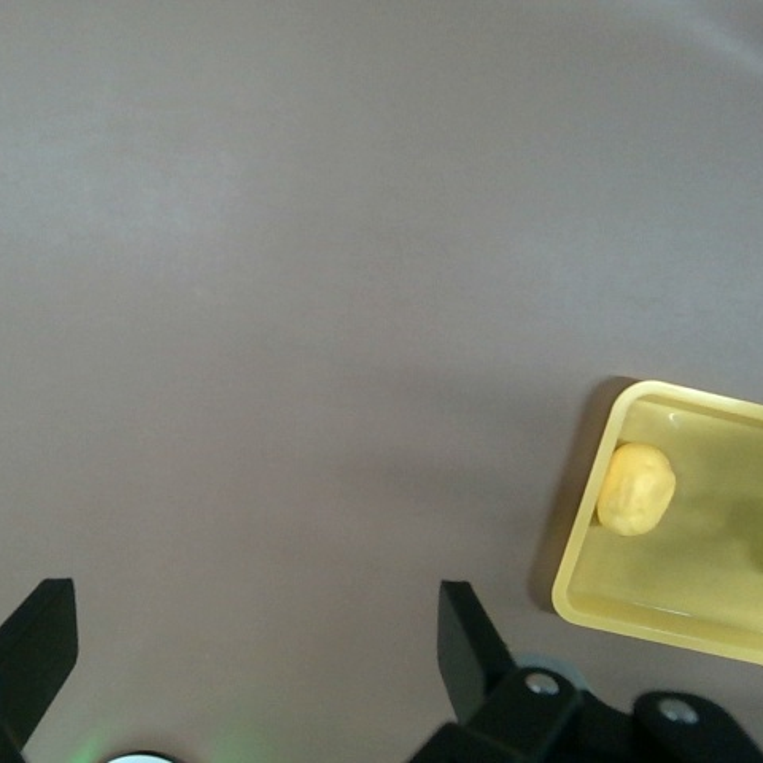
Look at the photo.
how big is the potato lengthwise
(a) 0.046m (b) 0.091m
(b) 0.091m

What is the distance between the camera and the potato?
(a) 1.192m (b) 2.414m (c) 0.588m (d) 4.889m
(c) 0.588m

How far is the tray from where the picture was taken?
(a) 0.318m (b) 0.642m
(b) 0.642m

